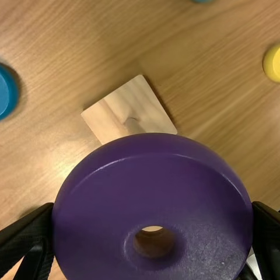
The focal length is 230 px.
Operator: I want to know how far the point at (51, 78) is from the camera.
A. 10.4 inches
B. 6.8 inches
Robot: A. 10.4 inches
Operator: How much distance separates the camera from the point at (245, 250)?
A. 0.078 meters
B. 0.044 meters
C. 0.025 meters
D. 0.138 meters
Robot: A. 0.078 meters
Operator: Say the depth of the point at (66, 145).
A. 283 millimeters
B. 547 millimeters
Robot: A. 283 millimeters
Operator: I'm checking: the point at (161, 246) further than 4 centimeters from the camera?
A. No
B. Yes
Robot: B. Yes
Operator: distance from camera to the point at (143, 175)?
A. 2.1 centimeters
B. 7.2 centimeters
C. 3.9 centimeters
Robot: B. 7.2 centimeters
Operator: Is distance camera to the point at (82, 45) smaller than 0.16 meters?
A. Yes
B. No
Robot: B. No
